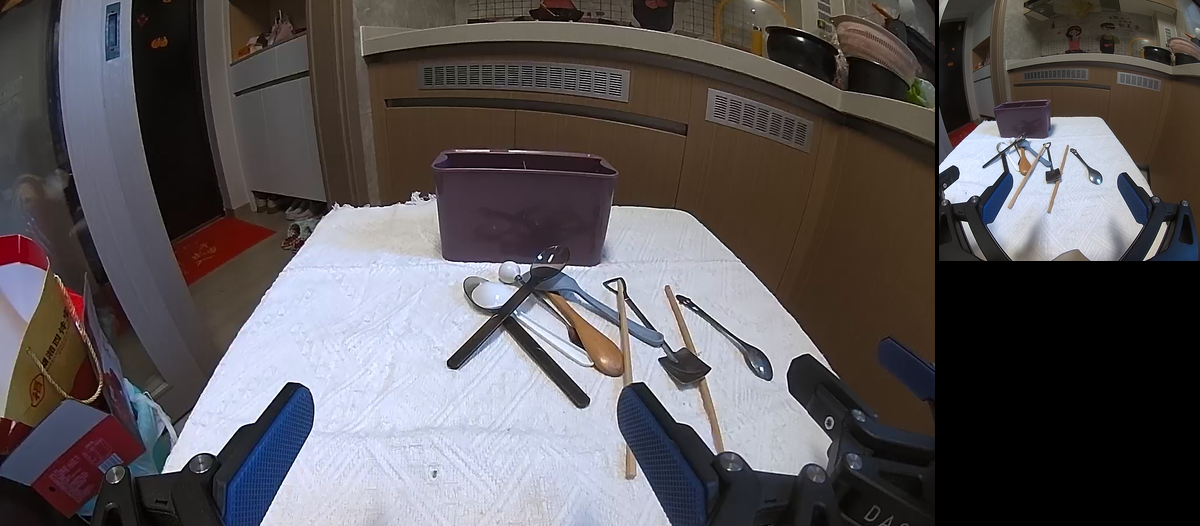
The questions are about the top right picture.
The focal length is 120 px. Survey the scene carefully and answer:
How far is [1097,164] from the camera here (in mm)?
283

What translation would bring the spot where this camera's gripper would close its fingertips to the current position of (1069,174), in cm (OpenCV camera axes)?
(0.5, 5.3, 12.7)

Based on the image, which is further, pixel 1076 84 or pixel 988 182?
pixel 1076 84

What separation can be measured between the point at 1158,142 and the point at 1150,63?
54.7 cm

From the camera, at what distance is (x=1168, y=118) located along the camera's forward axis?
0.609m

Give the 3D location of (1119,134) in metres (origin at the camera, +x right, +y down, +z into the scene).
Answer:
(0.364, 0.026, 0.851)

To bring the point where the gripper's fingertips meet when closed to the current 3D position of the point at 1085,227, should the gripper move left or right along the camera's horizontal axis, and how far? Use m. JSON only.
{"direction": "right", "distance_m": 0.030}

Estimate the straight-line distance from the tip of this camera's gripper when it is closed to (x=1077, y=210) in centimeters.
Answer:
10.6

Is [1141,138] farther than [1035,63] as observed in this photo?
No

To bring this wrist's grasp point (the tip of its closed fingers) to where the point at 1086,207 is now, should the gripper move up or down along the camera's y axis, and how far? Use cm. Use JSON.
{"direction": "down", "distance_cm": 8.9}

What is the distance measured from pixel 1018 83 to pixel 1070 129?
891 mm

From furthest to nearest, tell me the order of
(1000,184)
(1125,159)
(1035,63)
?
(1035,63), (1125,159), (1000,184)

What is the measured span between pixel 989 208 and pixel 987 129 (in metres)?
0.504

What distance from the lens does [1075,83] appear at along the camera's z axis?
835 mm

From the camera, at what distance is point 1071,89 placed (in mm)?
871

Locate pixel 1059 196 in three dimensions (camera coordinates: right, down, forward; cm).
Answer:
(-1.7, 12.1, 20.4)

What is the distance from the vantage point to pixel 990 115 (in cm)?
174.5

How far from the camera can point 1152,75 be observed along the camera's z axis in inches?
23.12

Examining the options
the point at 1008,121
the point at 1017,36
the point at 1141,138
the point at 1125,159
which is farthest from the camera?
the point at 1017,36

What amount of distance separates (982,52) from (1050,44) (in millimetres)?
1470

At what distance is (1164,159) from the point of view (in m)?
0.615

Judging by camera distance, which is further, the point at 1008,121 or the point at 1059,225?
the point at 1008,121

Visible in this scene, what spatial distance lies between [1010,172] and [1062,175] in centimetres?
12.2

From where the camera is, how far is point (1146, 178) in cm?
85.0

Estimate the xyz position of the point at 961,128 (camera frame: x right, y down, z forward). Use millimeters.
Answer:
(-2037, -63, 1662)

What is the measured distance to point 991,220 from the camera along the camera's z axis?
0.056 m

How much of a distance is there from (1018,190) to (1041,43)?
1.731 m
